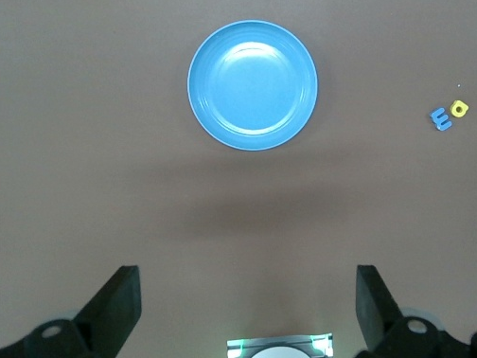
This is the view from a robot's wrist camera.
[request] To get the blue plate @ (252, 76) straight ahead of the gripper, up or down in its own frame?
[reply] Up.
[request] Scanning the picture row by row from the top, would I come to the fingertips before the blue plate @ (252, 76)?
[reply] No.
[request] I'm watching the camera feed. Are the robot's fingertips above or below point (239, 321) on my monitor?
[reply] Above.
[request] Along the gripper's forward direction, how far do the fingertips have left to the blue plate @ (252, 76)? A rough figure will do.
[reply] 17 inches.
